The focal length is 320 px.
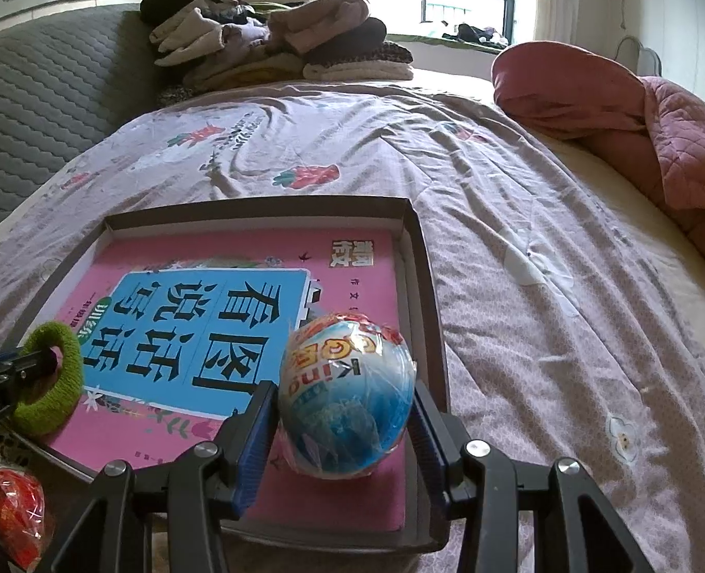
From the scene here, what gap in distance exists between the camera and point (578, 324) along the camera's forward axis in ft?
0.575

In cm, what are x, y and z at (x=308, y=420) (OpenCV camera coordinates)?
(-1.3, 3.9, 8.8)

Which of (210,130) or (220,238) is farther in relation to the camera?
(210,130)

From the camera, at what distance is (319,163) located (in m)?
0.360

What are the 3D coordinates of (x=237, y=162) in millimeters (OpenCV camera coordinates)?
(-146, -160, 367)

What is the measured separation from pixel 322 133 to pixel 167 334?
369mm

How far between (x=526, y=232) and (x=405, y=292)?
15.0 centimetres

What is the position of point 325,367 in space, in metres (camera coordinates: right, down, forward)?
(-0.008, 0.025, 0.095)

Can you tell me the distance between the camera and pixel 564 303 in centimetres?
18.9

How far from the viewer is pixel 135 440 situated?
0.121 meters

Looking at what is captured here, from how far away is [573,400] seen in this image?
0.446ft

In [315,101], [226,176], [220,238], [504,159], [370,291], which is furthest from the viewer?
[315,101]

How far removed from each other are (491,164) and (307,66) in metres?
0.909

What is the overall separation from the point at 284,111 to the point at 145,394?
0.545 metres

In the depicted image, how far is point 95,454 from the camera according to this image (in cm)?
11.1

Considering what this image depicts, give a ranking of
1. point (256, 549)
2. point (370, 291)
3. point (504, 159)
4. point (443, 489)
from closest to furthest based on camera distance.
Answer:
point (443, 489), point (256, 549), point (370, 291), point (504, 159)

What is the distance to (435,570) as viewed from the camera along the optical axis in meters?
0.086

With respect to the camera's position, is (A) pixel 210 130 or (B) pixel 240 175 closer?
(B) pixel 240 175

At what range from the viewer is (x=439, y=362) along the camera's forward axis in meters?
0.128

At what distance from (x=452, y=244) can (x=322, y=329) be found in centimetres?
16.9

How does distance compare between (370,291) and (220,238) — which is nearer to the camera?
(370,291)

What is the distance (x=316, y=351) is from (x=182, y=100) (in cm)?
129.3

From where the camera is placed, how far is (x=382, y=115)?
1.588 ft
